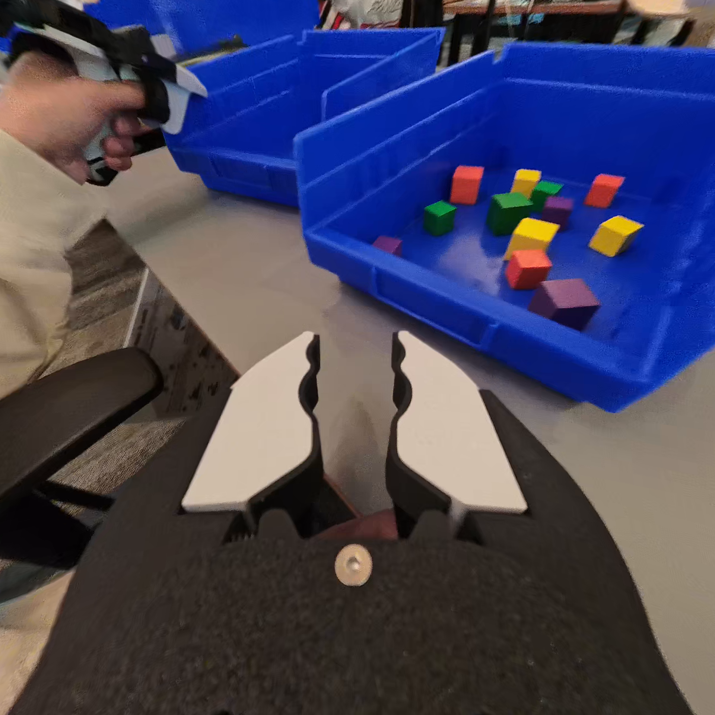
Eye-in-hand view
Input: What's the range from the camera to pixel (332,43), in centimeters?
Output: approx. 40.3 cm
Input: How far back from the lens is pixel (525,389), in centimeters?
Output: approx. 17.9 cm
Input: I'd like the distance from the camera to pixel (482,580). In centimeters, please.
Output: approx. 4.8 cm
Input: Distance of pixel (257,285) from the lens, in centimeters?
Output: approx. 25.7 cm
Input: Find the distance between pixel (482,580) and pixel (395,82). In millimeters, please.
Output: approx. 418 mm
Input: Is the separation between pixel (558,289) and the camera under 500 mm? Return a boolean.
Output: true
